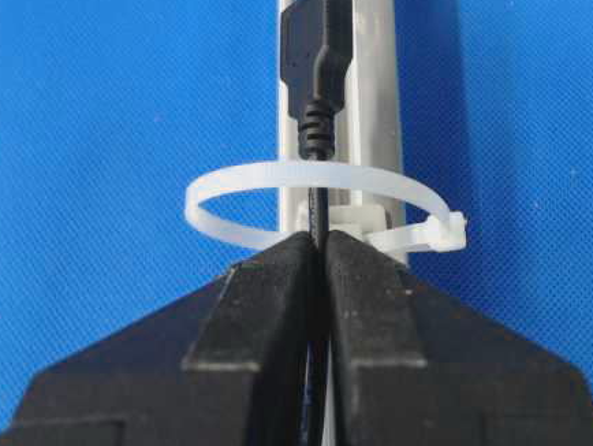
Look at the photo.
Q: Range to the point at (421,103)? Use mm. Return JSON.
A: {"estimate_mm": 246}
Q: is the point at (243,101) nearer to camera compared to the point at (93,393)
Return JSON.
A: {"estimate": false}
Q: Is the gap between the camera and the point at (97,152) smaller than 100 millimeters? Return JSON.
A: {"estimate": false}
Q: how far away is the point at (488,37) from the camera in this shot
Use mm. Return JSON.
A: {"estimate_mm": 253}
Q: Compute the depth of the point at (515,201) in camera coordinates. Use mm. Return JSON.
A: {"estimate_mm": 233}
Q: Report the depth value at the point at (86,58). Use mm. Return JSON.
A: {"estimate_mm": 254}
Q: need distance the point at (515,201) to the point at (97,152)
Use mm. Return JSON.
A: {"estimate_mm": 113}
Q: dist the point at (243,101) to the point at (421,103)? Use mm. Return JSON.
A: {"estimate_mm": 49}
